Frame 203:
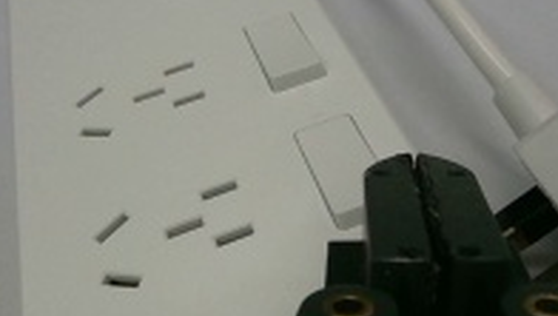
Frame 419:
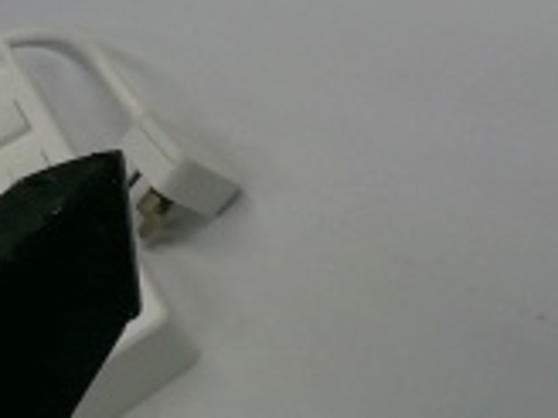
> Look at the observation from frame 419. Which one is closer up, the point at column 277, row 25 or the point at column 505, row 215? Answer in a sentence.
When the point at column 277, row 25 and the point at column 505, row 215 are compared by distance to the camera, the closer is the point at column 505, row 215.
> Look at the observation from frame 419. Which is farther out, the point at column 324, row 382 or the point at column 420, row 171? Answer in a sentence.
For the point at column 324, row 382 versus the point at column 420, row 171, the deeper object is the point at column 420, row 171.
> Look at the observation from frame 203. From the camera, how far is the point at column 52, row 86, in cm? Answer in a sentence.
The picture puts the point at column 52, row 86 at a depth of 16.7 cm.
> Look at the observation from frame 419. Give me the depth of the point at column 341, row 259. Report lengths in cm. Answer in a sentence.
The point at column 341, row 259 has a depth from the camera of 25.2 cm.
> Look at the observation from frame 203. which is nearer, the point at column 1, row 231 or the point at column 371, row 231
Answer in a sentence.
Between the point at column 1, row 231 and the point at column 371, row 231, the one more in the foreground is the point at column 371, row 231.
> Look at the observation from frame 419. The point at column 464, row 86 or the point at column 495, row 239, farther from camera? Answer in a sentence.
Comparing the point at column 495, row 239 and the point at column 464, row 86, the more distant object is the point at column 464, row 86.
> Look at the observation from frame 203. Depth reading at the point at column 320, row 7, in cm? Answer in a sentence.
From the lens, the point at column 320, row 7 is about 17.0 cm away.
